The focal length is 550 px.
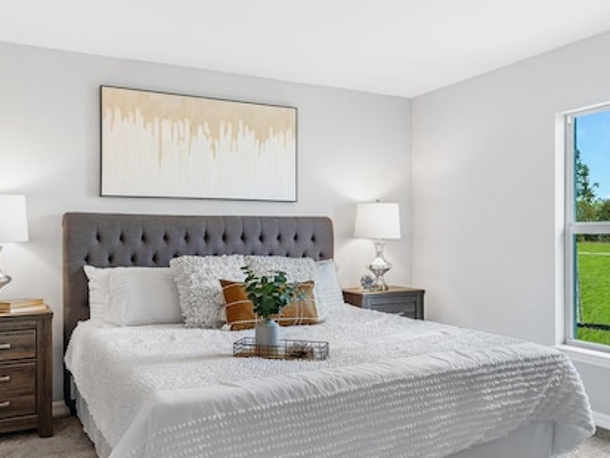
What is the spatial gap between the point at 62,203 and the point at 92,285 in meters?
0.66

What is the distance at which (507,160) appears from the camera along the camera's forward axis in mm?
4259

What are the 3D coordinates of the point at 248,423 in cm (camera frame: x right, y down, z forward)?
(-18, 64, 180)

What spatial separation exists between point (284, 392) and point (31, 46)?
9.91 ft

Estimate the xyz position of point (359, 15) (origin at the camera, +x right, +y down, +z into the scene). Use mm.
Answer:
(313, -1235, 3252)

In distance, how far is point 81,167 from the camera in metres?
3.76

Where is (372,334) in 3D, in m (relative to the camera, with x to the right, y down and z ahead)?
(0.35, 0.55, 2.91)

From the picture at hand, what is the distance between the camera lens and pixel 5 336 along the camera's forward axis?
10.1 ft

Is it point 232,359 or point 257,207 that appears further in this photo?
point 257,207

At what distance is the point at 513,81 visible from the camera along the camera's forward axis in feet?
13.8

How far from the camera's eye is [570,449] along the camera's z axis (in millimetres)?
2615

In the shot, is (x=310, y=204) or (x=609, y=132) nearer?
(x=609, y=132)

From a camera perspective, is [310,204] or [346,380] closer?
[346,380]

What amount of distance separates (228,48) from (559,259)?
2.69 meters

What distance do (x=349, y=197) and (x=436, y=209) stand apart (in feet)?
2.55

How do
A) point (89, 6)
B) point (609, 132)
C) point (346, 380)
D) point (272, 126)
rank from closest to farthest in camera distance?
point (346, 380) → point (89, 6) → point (609, 132) → point (272, 126)

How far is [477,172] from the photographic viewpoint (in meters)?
4.50

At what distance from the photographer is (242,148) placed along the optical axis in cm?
429

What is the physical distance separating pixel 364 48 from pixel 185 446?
9.66 ft

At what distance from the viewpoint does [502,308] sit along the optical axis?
169 inches

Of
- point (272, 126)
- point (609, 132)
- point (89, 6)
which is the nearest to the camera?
point (89, 6)

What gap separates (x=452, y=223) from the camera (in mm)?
4753

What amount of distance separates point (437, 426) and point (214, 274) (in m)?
1.65
